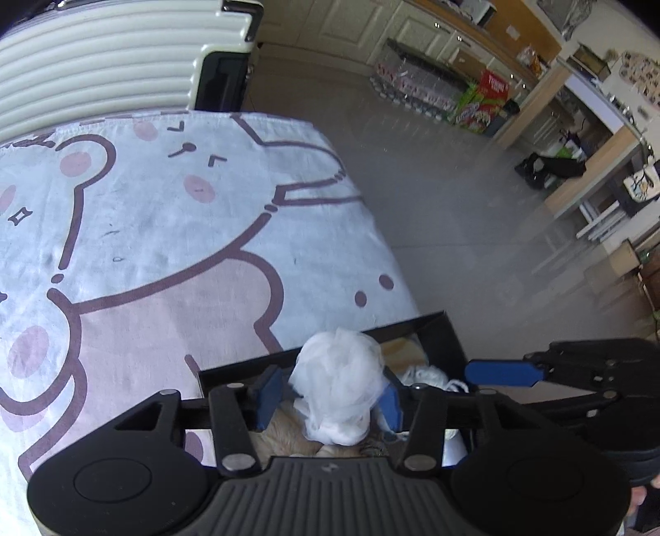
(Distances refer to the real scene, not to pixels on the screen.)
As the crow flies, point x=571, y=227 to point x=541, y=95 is 82.6 centimeters.
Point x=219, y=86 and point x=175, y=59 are 8.4 centimeters apart.
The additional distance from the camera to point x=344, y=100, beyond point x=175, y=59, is 66.7 centimeters.
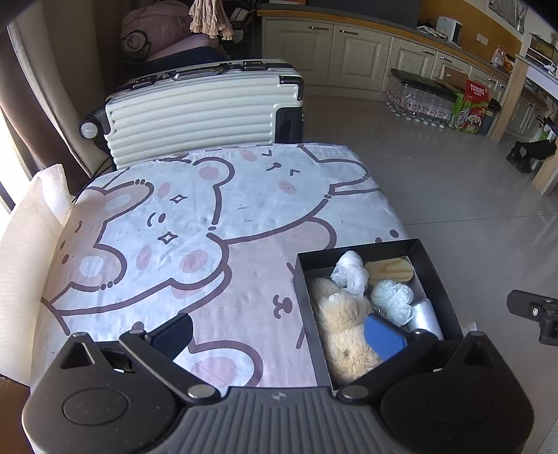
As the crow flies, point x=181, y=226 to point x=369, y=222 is 34.8 centimeters.
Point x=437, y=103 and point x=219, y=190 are 135.9 centimeters apart.
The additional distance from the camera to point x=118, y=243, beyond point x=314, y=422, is 37.5 centimeters.
